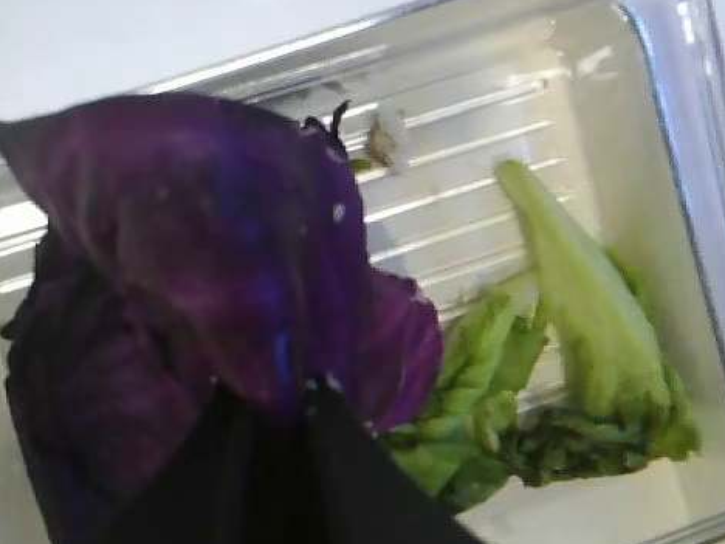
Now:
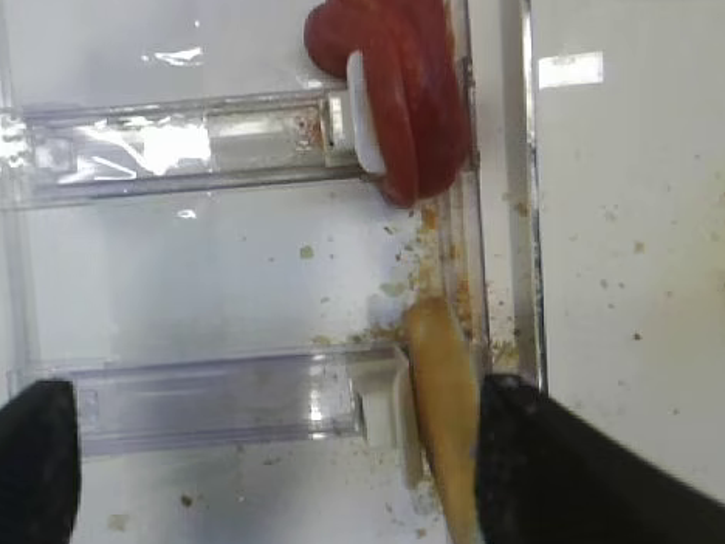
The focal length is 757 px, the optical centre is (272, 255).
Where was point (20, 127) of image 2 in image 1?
out of view
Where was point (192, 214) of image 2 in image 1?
out of view
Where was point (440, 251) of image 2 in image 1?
out of view
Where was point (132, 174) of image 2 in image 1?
out of view
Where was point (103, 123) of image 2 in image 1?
out of view
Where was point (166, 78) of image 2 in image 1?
out of view
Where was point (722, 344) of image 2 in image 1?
out of view
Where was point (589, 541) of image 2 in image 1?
on the gripper
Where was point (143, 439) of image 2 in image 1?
out of view
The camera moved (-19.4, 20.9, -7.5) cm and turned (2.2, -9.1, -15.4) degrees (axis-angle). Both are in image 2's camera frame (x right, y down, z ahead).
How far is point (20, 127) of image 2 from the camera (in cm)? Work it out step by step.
Same point in image 1: out of view, so can't triangulate
Estimated depth ≈ 29.6 cm
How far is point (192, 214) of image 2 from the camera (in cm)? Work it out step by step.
Same point in image 1: out of view, so can't triangulate
Estimated depth ≈ 29.7 cm
